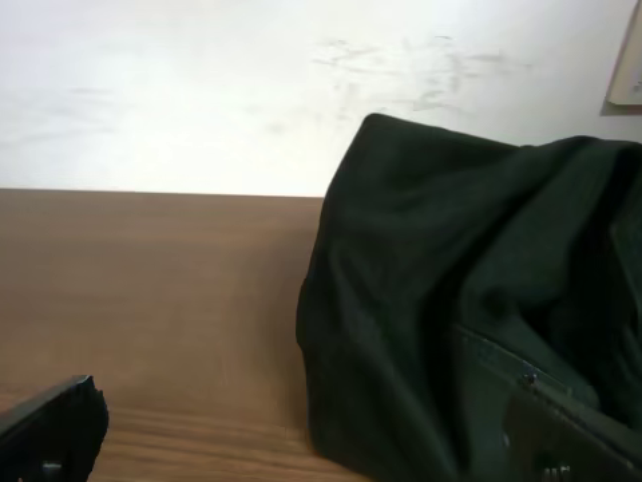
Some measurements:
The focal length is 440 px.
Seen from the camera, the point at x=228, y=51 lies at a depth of 54 centimeters.
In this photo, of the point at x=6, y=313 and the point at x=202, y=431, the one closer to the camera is the point at x=202, y=431.
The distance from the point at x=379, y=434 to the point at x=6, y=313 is 36 centimeters.
